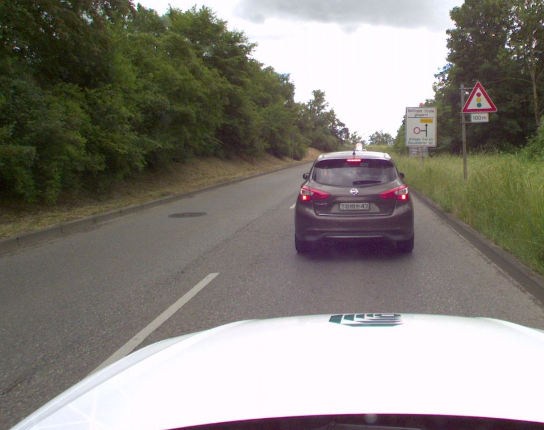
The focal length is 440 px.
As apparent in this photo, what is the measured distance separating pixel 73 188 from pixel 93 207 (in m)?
1.40

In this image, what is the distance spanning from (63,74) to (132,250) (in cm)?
782

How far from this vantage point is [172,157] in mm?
20961

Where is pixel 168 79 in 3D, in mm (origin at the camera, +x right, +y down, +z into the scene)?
(-3376, -4583, 15336)

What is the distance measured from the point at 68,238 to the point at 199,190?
7.22 meters

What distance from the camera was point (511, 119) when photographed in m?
26.4

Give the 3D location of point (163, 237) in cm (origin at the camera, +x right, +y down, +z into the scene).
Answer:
(-179, 34, 836)

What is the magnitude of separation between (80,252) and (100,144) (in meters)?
5.55

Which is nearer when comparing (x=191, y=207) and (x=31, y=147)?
(x=31, y=147)

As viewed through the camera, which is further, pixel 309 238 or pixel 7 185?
pixel 7 185

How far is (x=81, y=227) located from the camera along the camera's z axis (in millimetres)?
9584

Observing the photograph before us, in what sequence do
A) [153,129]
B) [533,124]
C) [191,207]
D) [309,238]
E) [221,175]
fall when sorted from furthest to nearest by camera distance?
[533,124]
[221,175]
[153,129]
[191,207]
[309,238]

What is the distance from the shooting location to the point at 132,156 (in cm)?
1334

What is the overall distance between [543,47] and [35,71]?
2827 cm

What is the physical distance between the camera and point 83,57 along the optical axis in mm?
12779

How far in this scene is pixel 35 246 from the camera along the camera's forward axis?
8042 millimetres

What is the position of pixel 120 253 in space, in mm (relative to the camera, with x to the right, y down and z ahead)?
(-2138, 505, 7241)

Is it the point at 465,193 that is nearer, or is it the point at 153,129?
the point at 465,193

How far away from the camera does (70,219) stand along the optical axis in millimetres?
9630

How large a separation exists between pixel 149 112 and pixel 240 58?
10.7 meters

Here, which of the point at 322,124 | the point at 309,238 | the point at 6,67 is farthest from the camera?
the point at 322,124

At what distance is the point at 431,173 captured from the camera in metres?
12.9

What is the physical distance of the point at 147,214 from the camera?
1127 cm
